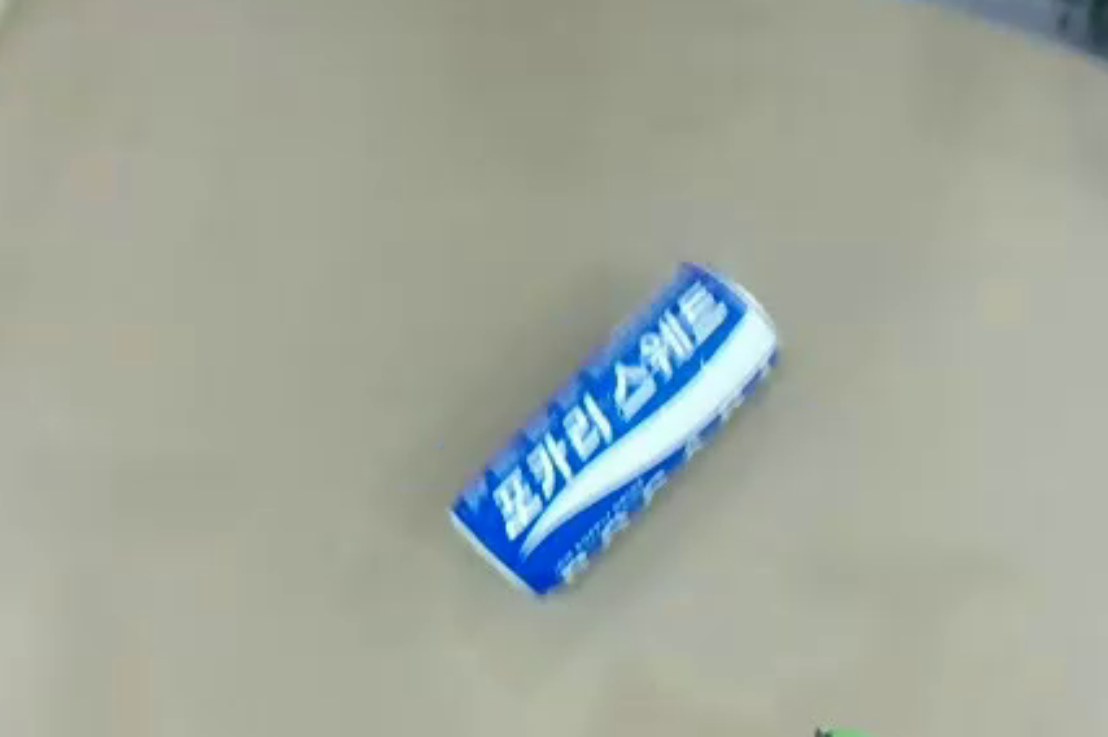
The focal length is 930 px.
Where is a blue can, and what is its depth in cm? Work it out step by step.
Location: (592, 460)
Edge pixels: (492, 562), (749, 295)
Size in the image = sqrt((749 - 492)**2 + (562 - 295)**2) = 371 px
Real size ~ 13.2 cm
Depth = focal length * real size / size in the image = 930 * 13.2 / 371 = 33.1 cm
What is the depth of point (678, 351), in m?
0.323
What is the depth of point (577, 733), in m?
0.363
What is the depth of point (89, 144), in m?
0.450
